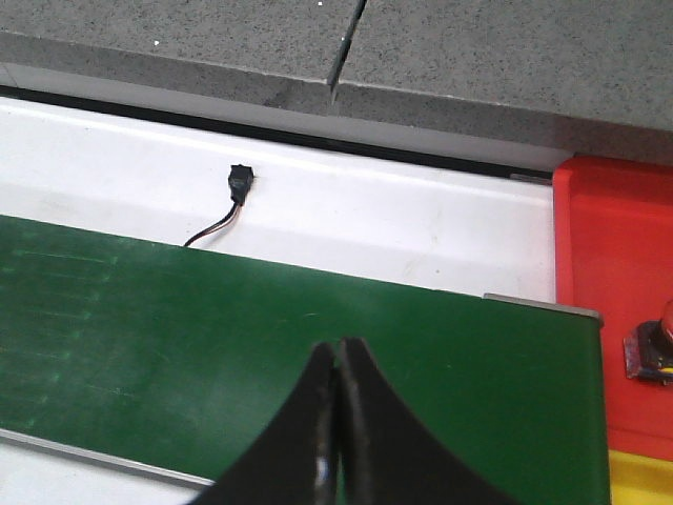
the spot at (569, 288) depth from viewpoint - 40 centimeters
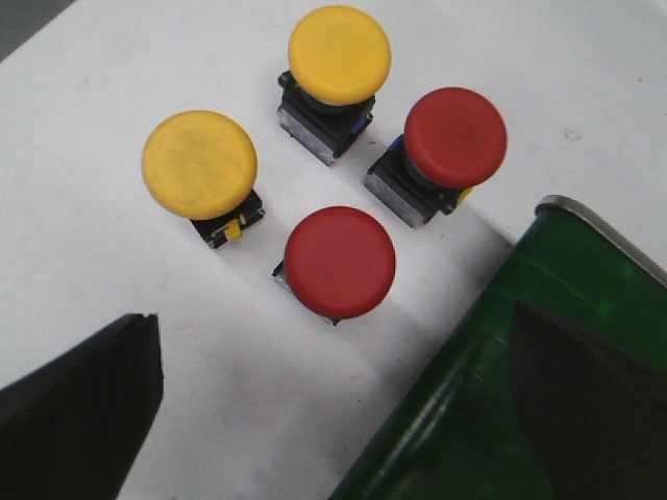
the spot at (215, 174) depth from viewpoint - 17 centimeters
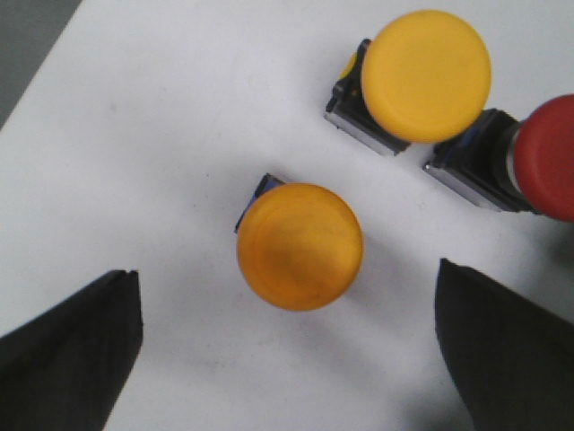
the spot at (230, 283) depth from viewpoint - 21 centimeters
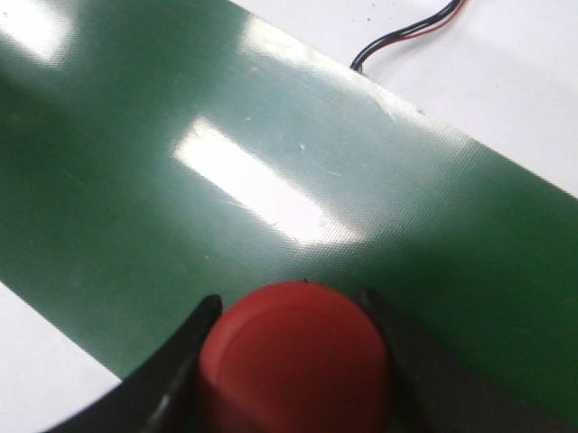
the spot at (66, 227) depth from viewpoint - 18 centimeters
